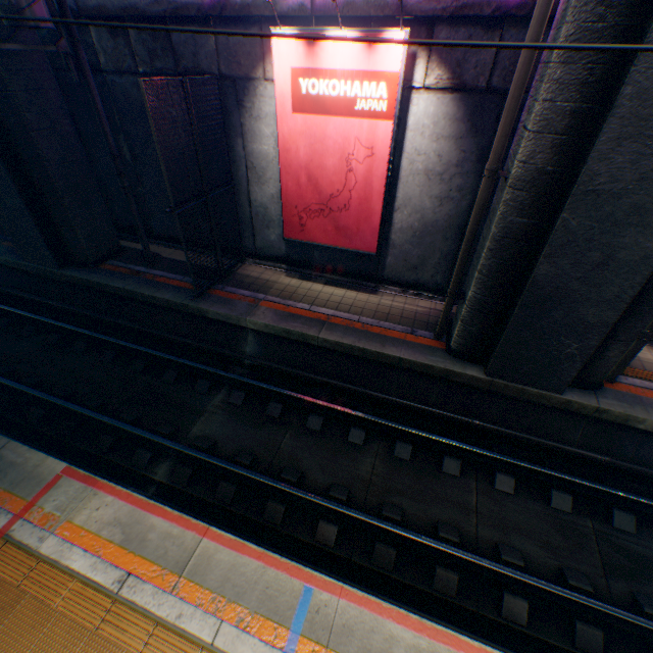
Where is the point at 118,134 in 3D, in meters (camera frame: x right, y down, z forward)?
(-6.18, -5.72, 9.72)

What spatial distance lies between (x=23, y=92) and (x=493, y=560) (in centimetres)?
1391

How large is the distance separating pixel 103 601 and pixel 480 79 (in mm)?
10229

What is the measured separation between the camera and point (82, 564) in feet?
14.1

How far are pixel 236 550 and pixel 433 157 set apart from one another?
27.3 ft

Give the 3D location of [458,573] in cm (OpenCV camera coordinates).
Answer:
(217, 406, 535)

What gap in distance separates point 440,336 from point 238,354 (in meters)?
5.26

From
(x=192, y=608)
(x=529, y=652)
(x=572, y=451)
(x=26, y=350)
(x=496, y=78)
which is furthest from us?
(x=26, y=350)

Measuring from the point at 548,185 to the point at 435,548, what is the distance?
6137 millimetres

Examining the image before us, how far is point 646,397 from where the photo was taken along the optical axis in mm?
6781

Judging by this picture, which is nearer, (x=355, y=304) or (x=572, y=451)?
(x=572, y=451)

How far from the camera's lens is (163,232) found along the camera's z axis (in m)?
11.4

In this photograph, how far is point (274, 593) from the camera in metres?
4.13

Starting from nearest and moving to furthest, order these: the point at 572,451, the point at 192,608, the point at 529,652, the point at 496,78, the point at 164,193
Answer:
the point at 192,608 → the point at 529,652 → the point at 496,78 → the point at 572,451 → the point at 164,193

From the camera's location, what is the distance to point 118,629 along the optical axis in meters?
3.81

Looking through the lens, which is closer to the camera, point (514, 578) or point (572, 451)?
point (514, 578)

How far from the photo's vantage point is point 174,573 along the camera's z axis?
425 cm

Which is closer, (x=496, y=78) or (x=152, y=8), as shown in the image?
(x=496, y=78)

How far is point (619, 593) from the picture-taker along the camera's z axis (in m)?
5.21

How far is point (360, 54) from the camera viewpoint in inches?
244

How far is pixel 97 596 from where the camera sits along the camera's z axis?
4.04 meters

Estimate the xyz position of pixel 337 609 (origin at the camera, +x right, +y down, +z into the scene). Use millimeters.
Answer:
(132, 3486, 4020)

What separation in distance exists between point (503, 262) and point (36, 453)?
8.77 metres
